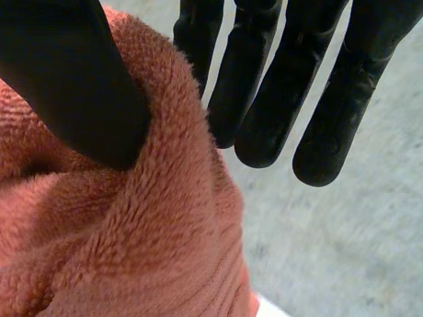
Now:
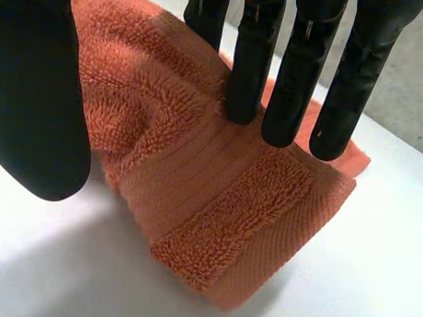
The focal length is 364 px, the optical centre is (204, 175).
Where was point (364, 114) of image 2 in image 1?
[284, 312]
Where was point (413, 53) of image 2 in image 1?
[317, 261]
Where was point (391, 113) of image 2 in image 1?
[307, 312]
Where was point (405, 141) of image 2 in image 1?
out of view
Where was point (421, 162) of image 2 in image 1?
out of view
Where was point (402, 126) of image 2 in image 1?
out of view
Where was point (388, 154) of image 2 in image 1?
out of view
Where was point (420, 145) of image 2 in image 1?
out of view
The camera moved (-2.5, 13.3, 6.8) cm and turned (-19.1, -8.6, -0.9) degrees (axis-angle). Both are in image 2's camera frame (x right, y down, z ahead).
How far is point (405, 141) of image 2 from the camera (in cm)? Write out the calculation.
Match in image 1: out of view, so can't triangulate
Estimated depth: about 59.7 cm
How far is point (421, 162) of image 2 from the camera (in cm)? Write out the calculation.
Match in image 1: out of view, so can't triangulate
Estimated depth: about 55.5 cm
